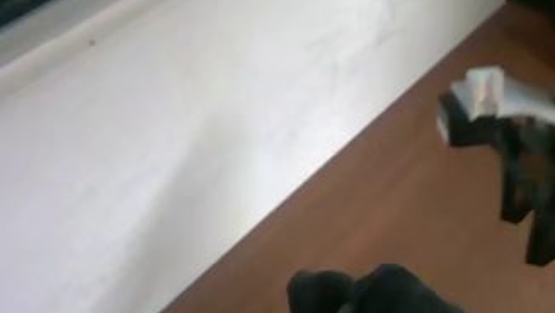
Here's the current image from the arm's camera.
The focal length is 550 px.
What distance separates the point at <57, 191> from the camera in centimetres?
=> 57.5 centimetres
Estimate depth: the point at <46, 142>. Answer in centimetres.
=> 54.6 centimetres
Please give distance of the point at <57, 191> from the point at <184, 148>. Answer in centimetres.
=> 13.7 centimetres
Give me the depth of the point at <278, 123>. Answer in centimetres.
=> 73.7 centimetres
